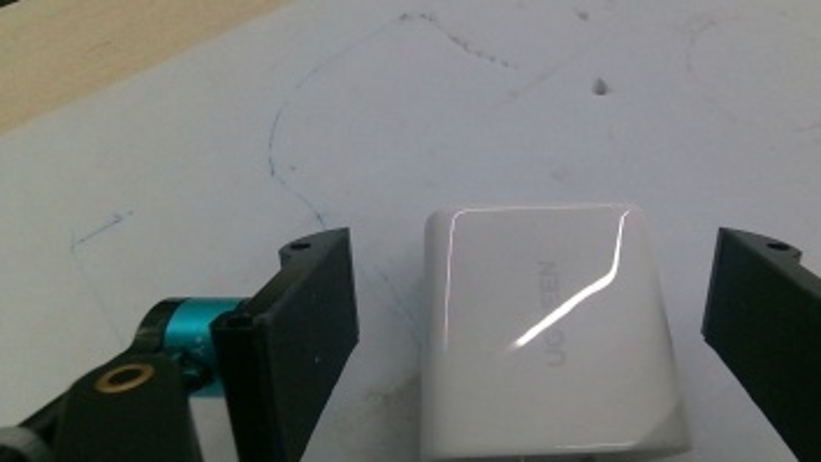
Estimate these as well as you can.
What does the glossy white plastic plug-in charger measure across, in mm? Number only. Answer: 43
